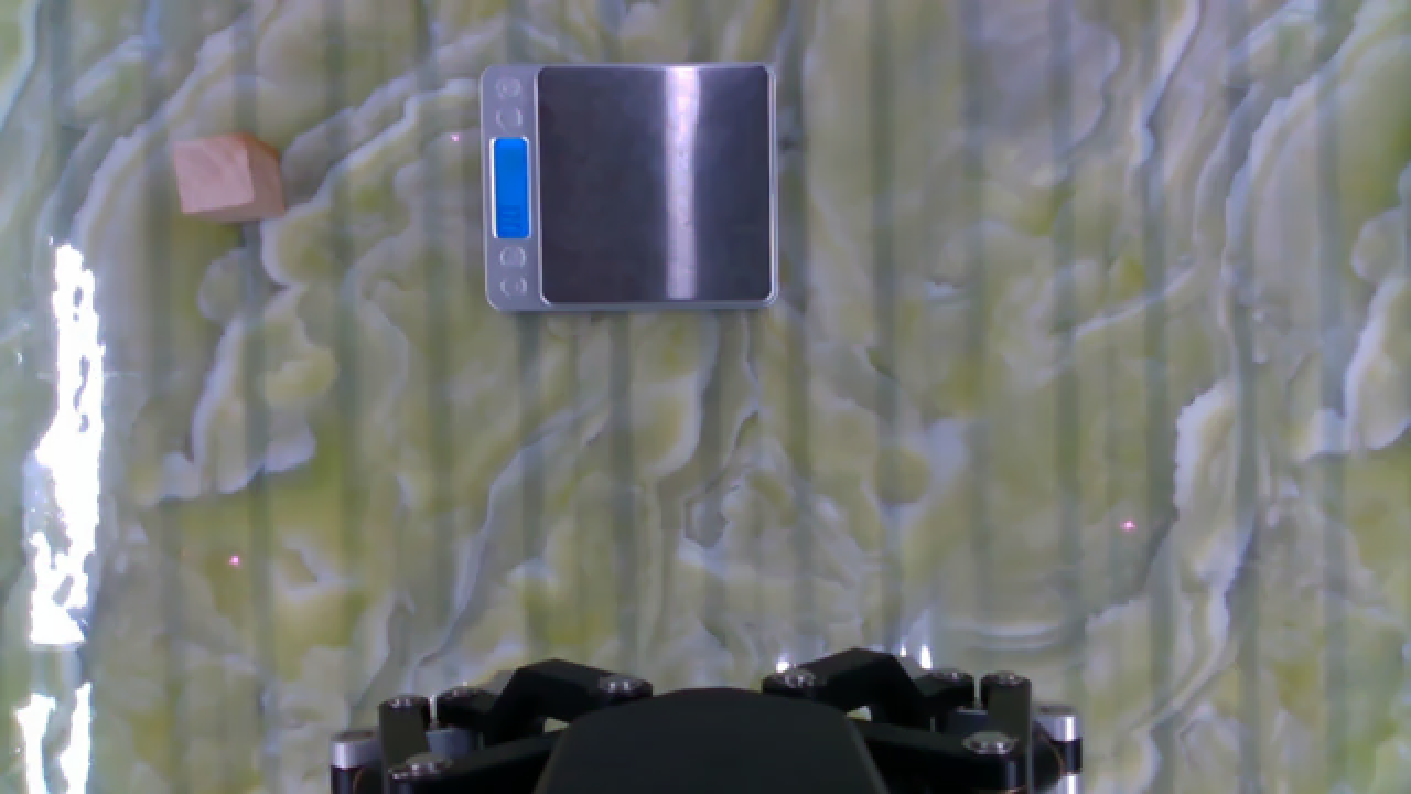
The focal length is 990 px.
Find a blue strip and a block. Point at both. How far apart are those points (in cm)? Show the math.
Blue strip: at (512, 146), depth ≈ 43.2 cm
Block: at (228, 164), depth ≈ 41.2 cm
Difference across the image ≈ 11.3 cm
Depth difference = 43.2 - 41.2 = 2.0 cm
Distance = √(difference across the image² + depth difference²) = √(11.3² + 2.0²) = 11.5 cm
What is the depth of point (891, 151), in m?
0.445
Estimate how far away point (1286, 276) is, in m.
0.450
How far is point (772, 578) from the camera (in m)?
0.449
